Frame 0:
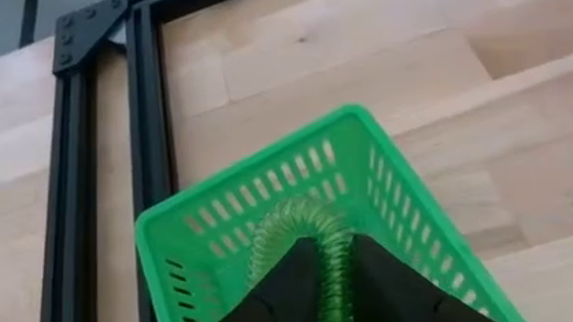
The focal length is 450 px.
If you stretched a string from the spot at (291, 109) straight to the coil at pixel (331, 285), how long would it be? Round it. 19 cm
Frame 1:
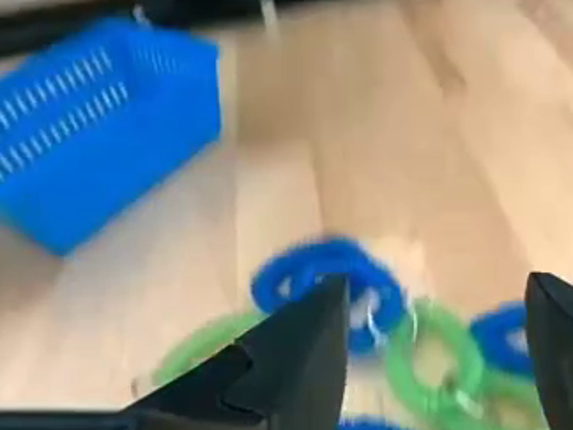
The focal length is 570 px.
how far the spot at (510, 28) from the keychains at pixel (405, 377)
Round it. 32 cm
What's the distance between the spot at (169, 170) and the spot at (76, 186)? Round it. 6 cm
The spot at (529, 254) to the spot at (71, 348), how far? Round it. 22 cm
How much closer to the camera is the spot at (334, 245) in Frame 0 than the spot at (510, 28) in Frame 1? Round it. 33 cm
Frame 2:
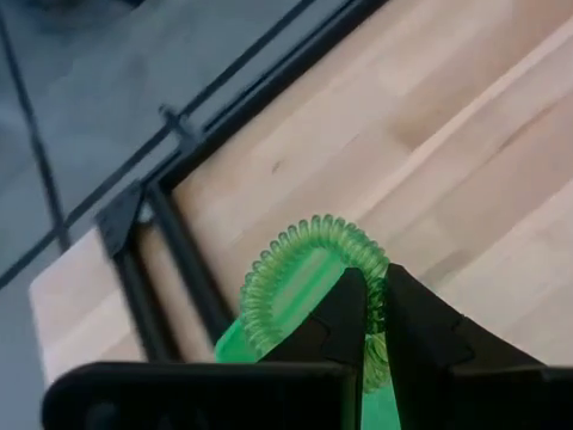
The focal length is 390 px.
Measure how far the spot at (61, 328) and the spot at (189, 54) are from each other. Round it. 181 cm
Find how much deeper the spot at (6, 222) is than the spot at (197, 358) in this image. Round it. 177 cm
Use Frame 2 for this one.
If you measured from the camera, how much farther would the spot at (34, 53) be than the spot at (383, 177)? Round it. 235 cm
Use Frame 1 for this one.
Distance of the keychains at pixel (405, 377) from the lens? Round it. 23 cm
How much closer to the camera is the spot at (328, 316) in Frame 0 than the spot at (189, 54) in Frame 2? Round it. 186 cm
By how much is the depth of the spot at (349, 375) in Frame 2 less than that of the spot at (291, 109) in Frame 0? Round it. 24 cm
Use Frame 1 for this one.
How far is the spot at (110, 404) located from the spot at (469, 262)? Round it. 17 cm
